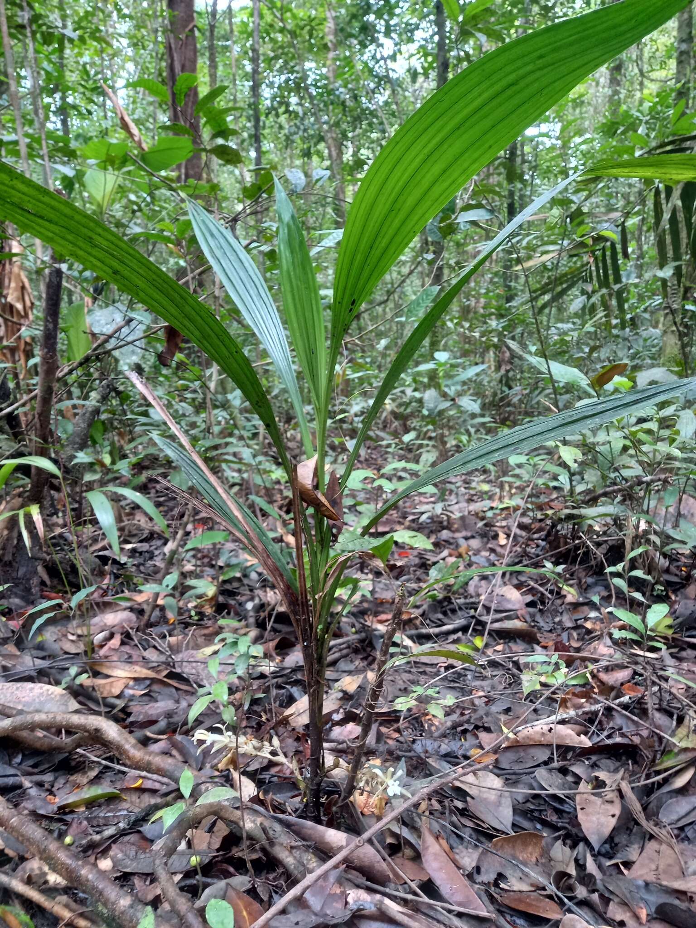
Prompt: Please report the distance between the lens and the dead stick at <374, 694>. (Unit: cm)
Response: 73.0

Prompt: width of the dead stick at <374, 694>? (Unit: cm)
Response: 1.2

Prompt: Depth of the broad green leaf at <248, 300> from the viewer? (Unit: cm)
Response: 75.5

Prompt: Work out how long the dead stick at <374, 694> is. (Unit: cm)
Response: 23.8

Prompt: How far does the camera sit from the dry brown leaf at <447, 875>? (Unit: cm)
Response: 77.2

